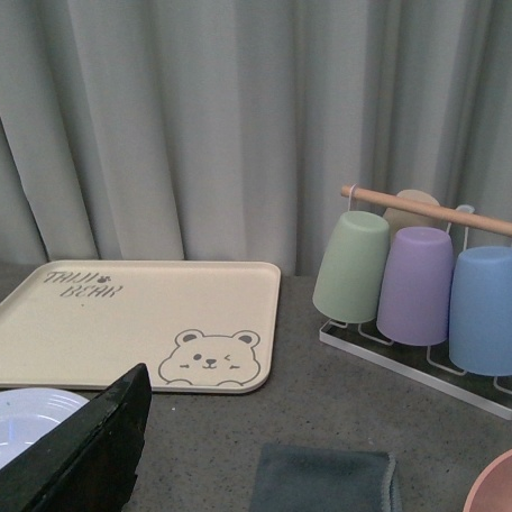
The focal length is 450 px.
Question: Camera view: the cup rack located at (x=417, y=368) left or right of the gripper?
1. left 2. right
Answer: 2

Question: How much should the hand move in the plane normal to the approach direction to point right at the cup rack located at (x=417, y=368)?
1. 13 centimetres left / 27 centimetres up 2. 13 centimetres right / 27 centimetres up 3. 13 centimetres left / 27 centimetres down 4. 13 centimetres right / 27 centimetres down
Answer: 4

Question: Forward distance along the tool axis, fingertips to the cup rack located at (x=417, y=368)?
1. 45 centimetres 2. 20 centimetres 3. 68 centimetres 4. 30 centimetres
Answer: 4

